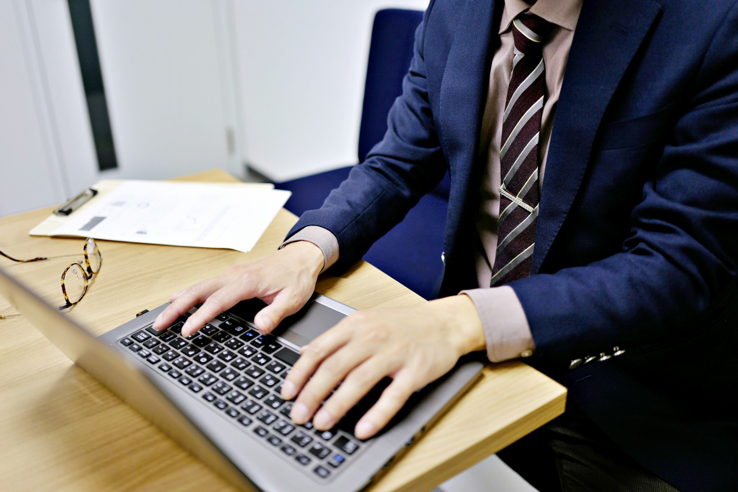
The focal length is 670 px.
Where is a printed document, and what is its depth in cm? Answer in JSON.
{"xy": [180, 214], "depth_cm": 87.2}
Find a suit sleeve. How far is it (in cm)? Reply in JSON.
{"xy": [384, 171], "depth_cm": 85.3}
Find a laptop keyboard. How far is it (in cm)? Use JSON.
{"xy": [246, 389], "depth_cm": 56.3}
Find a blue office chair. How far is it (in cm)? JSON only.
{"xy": [431, 210], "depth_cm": 124.5}
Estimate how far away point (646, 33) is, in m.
0.66
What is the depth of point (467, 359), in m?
0.60
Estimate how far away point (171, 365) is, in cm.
58.6
